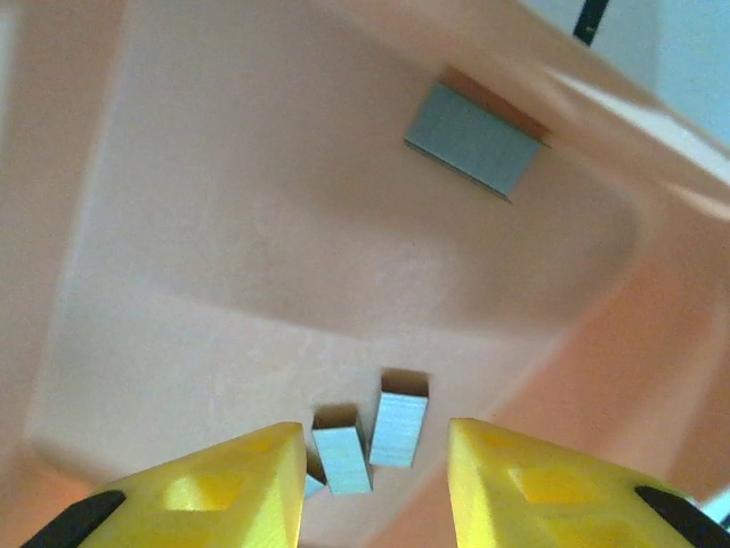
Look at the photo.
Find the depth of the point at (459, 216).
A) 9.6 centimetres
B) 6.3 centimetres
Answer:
A)
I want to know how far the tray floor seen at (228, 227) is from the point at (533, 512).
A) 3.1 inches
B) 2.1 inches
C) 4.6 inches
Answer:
A)
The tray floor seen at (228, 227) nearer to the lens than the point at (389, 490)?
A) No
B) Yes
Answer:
B)
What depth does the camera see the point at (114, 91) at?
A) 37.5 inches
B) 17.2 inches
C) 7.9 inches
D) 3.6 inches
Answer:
D)
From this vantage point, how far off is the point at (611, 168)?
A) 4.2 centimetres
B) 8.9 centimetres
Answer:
B)
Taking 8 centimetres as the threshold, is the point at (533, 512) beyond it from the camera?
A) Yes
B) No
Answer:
B)
